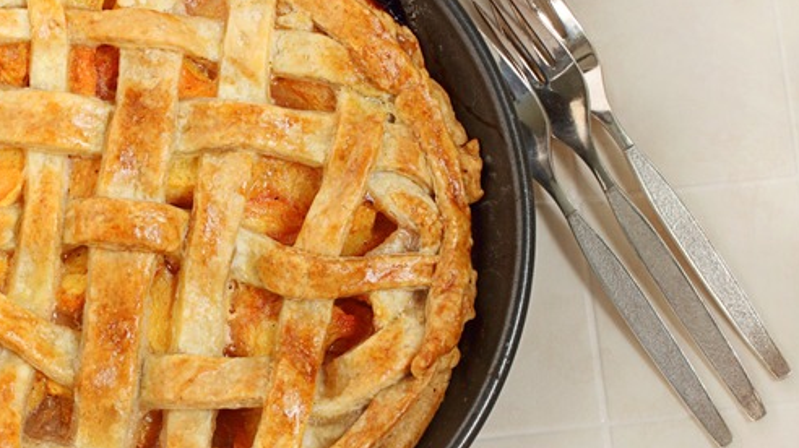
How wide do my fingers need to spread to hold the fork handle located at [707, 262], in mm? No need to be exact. around 11 mm
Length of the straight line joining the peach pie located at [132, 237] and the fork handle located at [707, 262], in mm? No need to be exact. around 238 mm
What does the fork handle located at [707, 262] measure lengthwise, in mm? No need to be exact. around 105 mm
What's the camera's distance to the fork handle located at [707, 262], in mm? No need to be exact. around 743 mm
